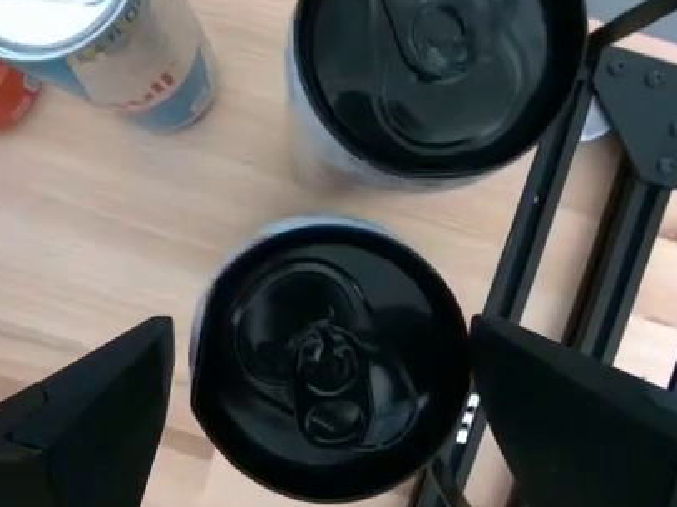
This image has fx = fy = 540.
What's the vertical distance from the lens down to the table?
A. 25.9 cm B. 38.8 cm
A
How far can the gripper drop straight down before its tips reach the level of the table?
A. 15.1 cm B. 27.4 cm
A
